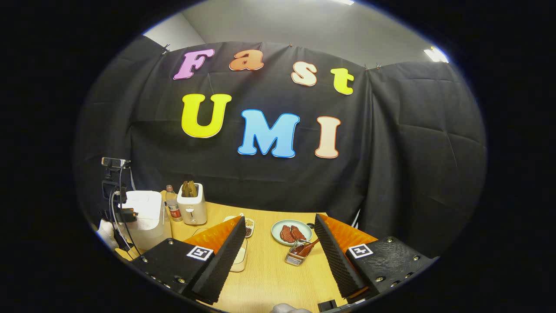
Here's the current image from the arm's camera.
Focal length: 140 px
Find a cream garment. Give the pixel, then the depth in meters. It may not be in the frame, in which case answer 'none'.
none
How far from the camera would you say the chopstick holder located at 295,258 is? It may not be in the frame, in which case answer 'none'.
approximately 0.370 metres
Report the depth value at point 259,74.
approximately 0.740 metres
Depth to point 206,168, please.
approximately 0.765 metres
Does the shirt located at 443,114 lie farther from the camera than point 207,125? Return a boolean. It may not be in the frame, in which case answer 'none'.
none
